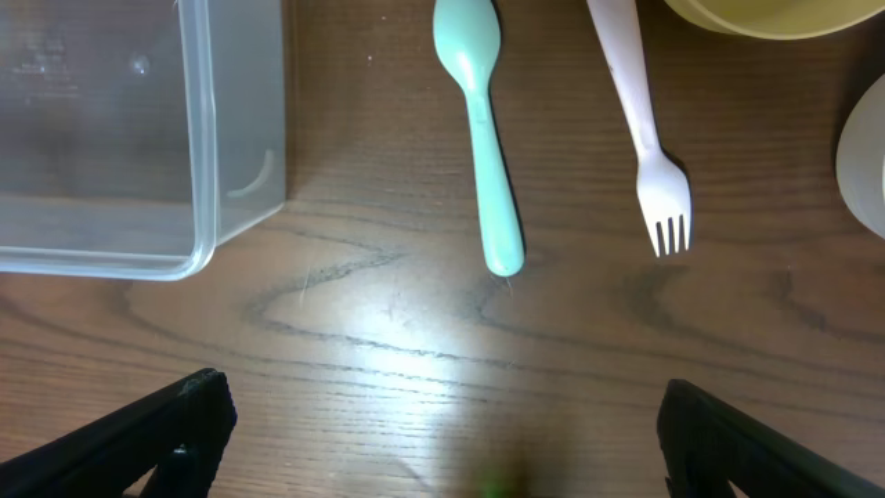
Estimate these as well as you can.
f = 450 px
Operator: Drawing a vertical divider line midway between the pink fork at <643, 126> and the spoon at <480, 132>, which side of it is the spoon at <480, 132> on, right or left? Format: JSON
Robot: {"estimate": "left"}
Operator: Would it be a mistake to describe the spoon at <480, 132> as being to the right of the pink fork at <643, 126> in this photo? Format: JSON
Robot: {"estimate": "yes"}
